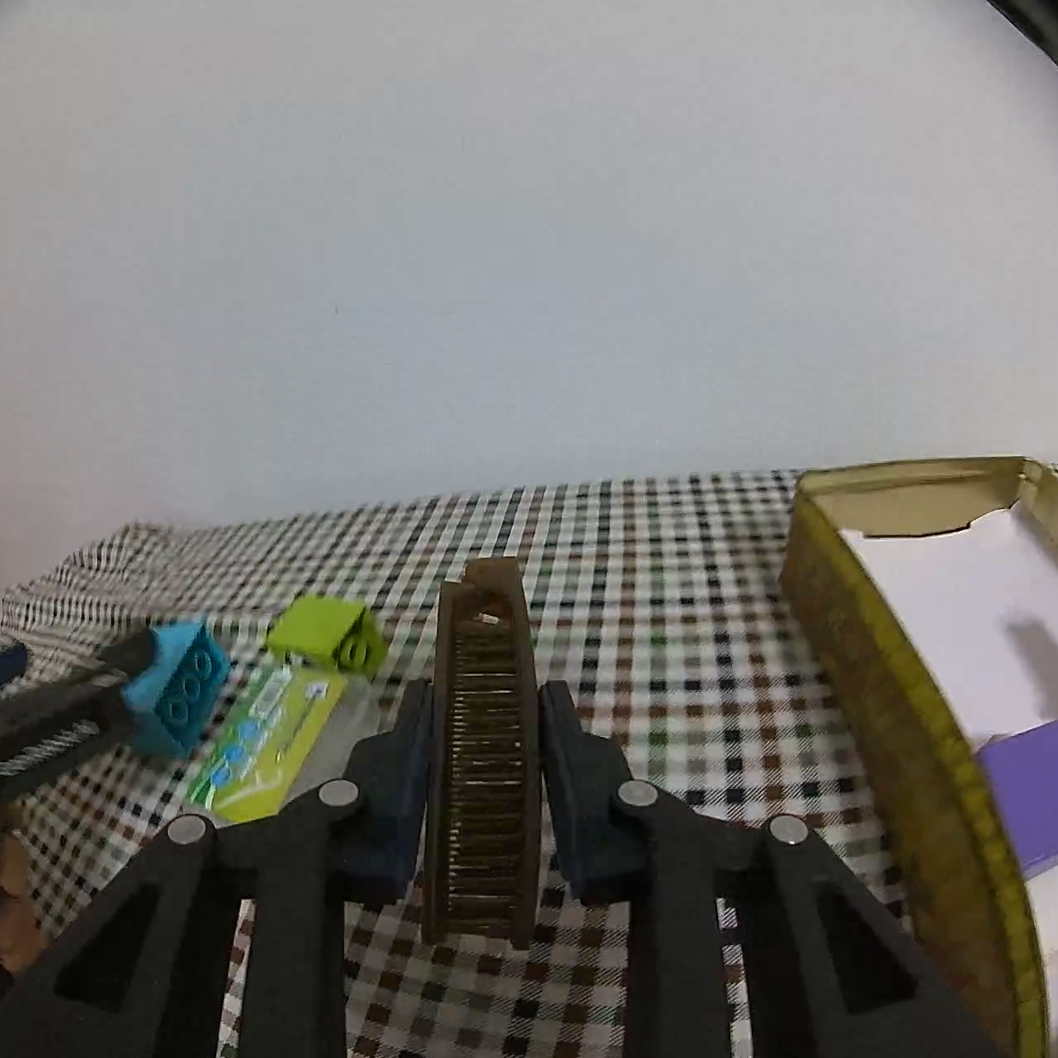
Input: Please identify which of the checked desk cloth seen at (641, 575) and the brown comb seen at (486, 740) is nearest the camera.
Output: brown comb
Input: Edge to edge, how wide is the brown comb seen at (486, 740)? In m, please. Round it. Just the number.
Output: 0.02
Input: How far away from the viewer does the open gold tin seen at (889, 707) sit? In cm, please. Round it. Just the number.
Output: 11
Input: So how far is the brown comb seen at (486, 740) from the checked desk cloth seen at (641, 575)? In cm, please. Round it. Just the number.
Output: 16
